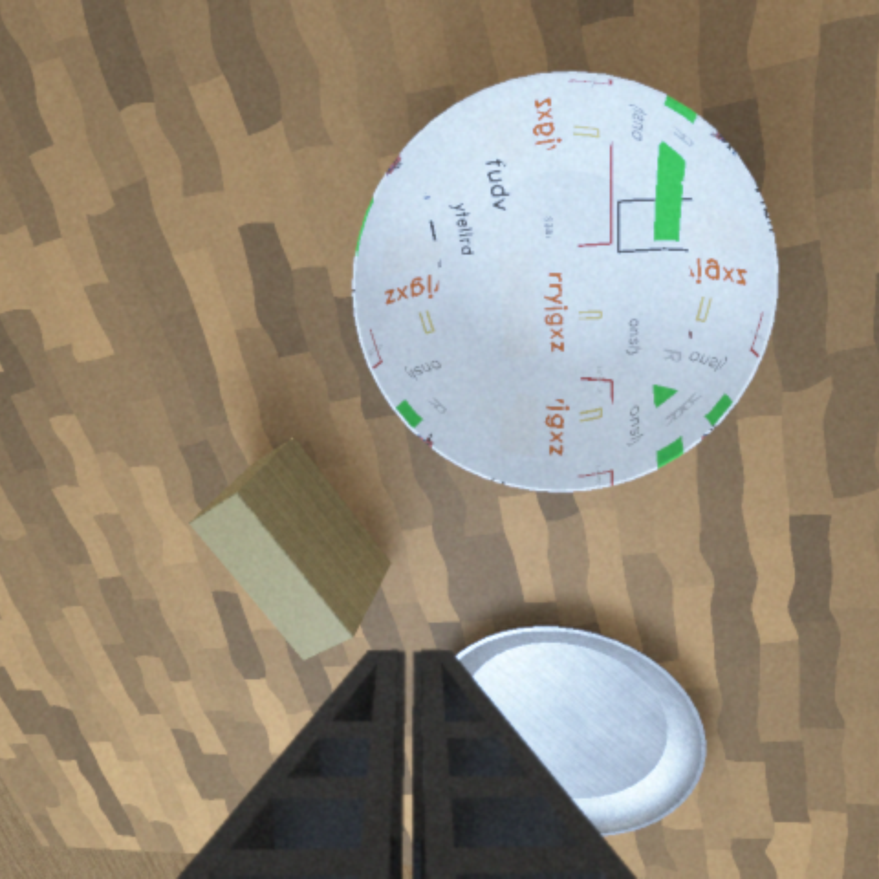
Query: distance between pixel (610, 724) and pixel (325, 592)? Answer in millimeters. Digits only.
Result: 257
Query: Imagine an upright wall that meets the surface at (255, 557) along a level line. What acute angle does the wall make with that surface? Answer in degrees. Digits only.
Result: 90
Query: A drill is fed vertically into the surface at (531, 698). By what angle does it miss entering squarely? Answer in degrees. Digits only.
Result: 0
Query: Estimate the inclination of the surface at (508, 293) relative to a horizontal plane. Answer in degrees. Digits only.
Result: 0
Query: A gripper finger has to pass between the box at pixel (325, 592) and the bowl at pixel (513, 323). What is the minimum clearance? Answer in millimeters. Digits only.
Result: 113
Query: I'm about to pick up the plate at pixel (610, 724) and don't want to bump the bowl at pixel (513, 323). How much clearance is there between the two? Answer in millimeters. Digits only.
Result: 147
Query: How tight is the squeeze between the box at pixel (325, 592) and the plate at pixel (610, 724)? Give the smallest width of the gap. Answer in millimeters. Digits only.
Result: 84
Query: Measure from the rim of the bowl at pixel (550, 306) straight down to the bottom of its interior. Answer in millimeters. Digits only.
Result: 73
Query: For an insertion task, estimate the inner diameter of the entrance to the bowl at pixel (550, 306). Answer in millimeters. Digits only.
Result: 208
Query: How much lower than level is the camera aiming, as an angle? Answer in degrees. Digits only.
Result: 63
